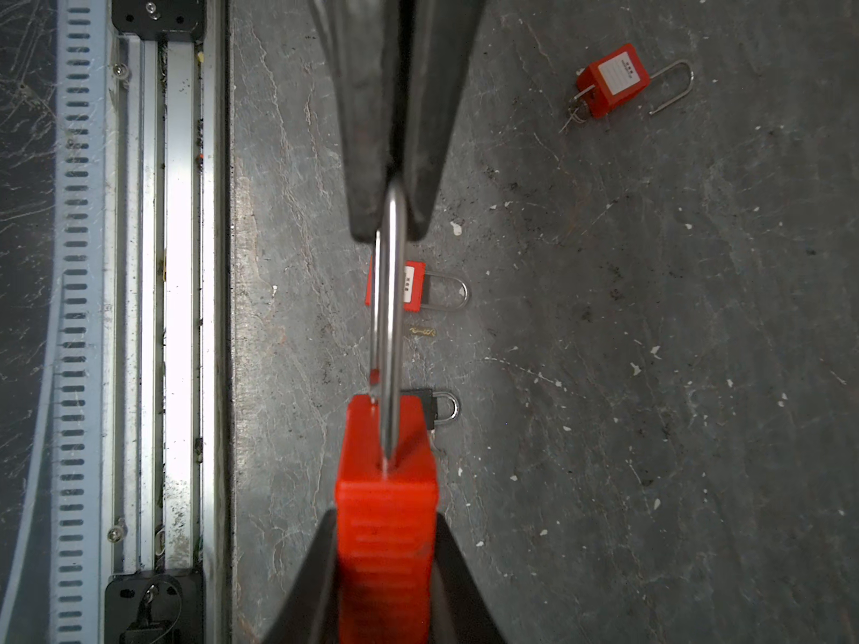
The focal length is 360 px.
fingertips → the brass key at x=423, y=331	22.5 centimetres
distance from fingertips to the red padlock at x=387, y=502	3.1 centimetres
